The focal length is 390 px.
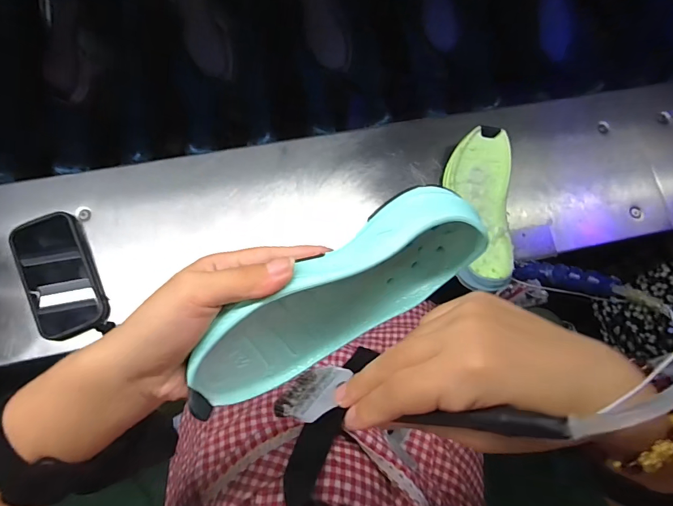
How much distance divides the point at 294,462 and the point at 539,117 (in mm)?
593

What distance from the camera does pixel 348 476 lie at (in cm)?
36.5

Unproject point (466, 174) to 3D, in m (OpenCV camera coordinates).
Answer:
(0.184, -0.111, 0.557)

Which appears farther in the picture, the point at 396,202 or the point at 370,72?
the point at 370,72

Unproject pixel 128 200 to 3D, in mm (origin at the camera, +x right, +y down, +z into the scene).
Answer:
(-286, -72, 540)

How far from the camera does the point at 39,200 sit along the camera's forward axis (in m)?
0.541

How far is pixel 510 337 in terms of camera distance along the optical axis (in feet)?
0.586

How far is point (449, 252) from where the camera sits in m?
0.264

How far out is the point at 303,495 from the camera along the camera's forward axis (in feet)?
1.140

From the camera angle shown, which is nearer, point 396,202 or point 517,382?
point 517,382

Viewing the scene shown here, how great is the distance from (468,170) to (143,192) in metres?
0.454

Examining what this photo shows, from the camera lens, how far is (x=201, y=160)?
54.9 centimetres

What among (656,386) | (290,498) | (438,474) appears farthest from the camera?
(438,474)

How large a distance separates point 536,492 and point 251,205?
1.824 feet

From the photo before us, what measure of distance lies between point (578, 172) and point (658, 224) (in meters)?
0.161

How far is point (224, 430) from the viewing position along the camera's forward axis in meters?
0.413

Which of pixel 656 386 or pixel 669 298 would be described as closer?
pixel 656 386

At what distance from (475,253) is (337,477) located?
0.809 ft

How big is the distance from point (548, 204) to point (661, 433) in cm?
47.0

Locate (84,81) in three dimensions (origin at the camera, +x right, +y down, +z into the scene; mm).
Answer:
(-367, -248, 572)

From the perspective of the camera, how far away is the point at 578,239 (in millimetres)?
579

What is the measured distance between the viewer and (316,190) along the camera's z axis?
0.559 metres

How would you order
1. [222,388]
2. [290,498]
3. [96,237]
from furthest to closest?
[96,237] → [290,498] → [222,388]
